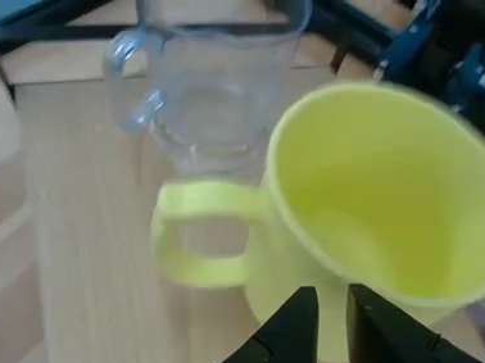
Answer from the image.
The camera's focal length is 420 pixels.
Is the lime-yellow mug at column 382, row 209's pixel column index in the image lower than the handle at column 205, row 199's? no
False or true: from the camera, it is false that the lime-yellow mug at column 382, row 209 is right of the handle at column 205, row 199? false
